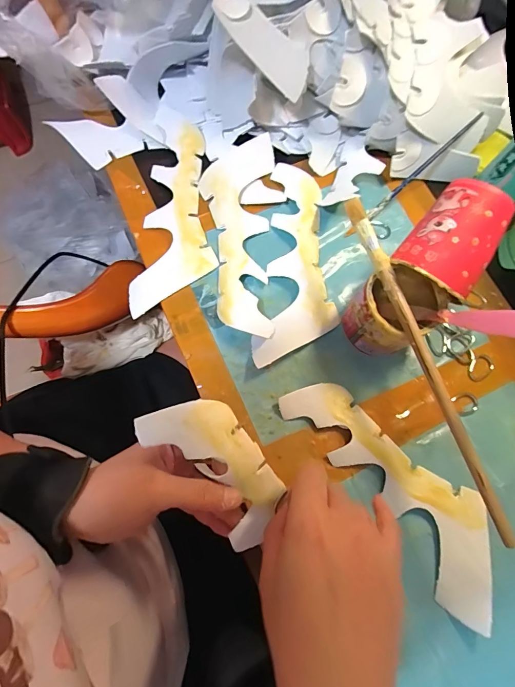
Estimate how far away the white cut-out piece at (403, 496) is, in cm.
30.2
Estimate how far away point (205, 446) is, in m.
0.241
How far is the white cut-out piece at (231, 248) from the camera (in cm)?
35.5
